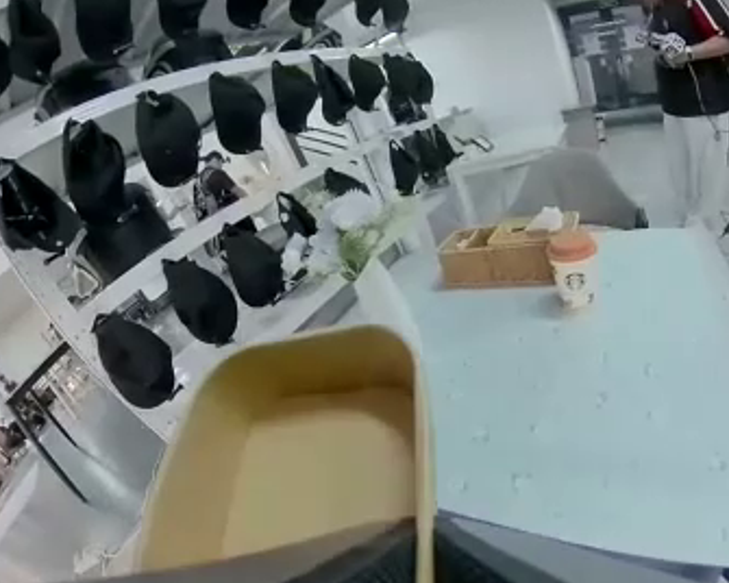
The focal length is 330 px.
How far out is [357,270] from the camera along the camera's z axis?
1.735ft

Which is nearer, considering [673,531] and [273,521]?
[273,521]

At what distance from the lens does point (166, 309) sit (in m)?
0.88

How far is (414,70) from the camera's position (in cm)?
164.3

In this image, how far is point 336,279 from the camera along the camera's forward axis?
1.28 m

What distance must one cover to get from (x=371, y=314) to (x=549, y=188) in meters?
0.93

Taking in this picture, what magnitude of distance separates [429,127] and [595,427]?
1.91 metres

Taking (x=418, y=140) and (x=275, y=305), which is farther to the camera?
(x=418, y=140)

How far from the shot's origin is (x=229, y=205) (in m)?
1.00

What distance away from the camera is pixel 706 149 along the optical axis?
3.734ft

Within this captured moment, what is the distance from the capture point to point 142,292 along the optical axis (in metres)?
0.81

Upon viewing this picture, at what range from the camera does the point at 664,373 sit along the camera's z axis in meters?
0.31

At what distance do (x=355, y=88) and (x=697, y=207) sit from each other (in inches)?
75.37

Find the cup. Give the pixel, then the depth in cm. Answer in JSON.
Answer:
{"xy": [569, 266], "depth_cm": 47.5}

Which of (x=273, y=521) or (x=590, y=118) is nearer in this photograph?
(x=273, y=521)

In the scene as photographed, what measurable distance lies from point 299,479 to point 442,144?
6.649 ft

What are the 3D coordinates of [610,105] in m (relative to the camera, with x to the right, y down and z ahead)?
(3.731, -3.230, 4.224)

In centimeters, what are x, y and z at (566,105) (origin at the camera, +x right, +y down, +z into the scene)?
(262.9, -271.5, 386.5)
